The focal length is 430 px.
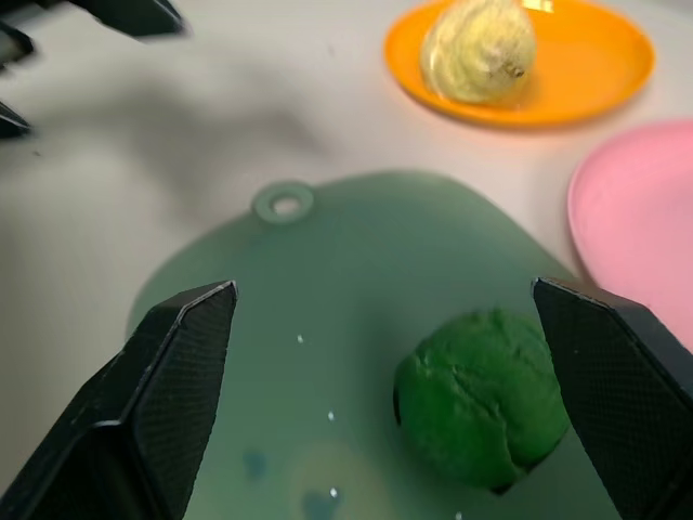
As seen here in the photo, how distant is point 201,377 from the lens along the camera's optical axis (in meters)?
0.08

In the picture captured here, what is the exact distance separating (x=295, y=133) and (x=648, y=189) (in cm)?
22.2

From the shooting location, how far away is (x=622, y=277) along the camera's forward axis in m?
0.21

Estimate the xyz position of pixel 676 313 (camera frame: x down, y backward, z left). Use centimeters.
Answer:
(2.5, -19.5, -15.4)

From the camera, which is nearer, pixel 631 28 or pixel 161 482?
pixel 161 482

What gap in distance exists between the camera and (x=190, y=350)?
0.07 meters

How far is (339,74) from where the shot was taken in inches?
13.61

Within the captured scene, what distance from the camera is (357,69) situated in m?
0.35

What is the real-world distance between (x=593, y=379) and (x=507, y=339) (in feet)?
0.21

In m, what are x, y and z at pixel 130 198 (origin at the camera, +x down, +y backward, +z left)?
(-0.039, -0.273, 0.135)

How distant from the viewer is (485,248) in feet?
0.74

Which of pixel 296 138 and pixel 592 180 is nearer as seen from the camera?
pixel 592 180

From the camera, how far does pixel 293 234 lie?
0.24 metres

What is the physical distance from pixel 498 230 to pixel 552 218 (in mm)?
34

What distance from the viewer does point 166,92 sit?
34.5 centimetres

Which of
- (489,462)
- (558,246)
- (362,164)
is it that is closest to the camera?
(489,462)

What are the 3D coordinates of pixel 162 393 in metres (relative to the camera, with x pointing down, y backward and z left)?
(0.020, -0.063, 0.026)

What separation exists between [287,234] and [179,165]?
4.16 inches

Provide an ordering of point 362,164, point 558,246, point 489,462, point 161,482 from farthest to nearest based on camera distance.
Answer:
point 362,164, point 558,246, point 489,462, point 161,482

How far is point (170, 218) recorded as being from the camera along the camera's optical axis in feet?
0.85

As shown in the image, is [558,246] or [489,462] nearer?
[489,462]

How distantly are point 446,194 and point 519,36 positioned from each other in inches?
4.34

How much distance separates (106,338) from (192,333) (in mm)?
168
